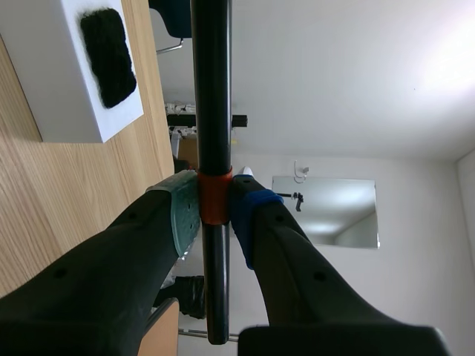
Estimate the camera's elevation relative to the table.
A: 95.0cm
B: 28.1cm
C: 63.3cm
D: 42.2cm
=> B
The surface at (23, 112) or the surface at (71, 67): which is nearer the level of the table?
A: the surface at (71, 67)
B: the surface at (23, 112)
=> B
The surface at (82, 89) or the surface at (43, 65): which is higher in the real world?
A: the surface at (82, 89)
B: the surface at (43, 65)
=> A
